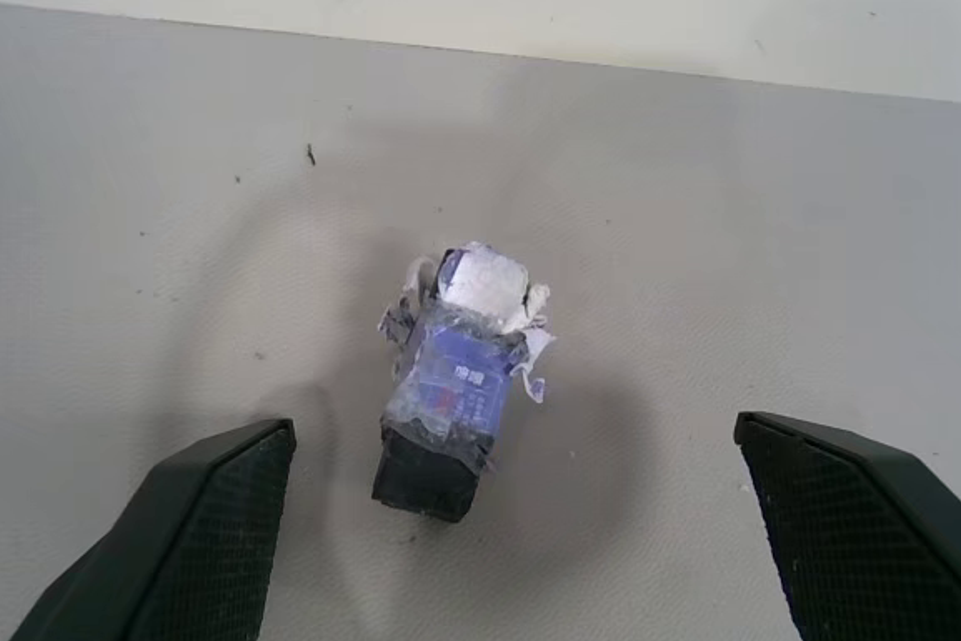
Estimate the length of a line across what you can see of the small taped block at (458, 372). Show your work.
Real size ≈ 4.4 cm
Endpoints: (431, 517), (482, 245)
Size in the image = √((482 - 431)² + (517 - 245)²) = 277 px
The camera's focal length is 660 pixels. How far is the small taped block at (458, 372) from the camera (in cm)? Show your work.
Distance = focal length · real size / size in the image = 660 · 4.4 / 277 = 10.5 cm
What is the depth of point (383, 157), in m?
0.136
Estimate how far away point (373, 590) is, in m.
0.102
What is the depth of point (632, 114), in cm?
15.6
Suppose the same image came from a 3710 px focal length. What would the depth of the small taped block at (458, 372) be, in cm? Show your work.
Distance = focal length · real size / size in the image = 3710 · 4.4 / 277 = 58.9 cm
